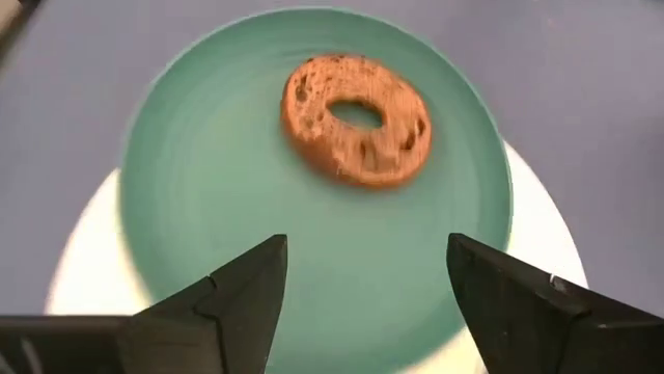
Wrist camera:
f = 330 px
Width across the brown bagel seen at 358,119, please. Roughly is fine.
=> 11 centimetres
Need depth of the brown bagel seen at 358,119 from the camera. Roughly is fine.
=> 24 centimetres
